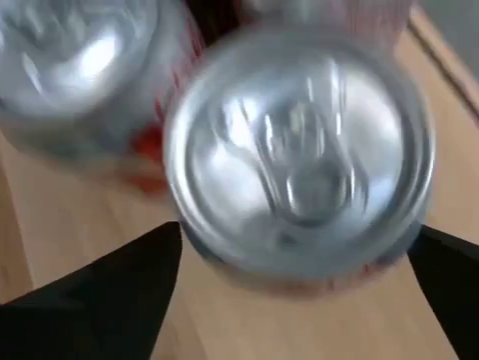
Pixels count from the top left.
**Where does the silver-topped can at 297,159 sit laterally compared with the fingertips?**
left: 0.5 centimeters

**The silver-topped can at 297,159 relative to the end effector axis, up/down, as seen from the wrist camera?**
up: 3.5 centimeters

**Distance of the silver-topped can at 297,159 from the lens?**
7.2 centimeters

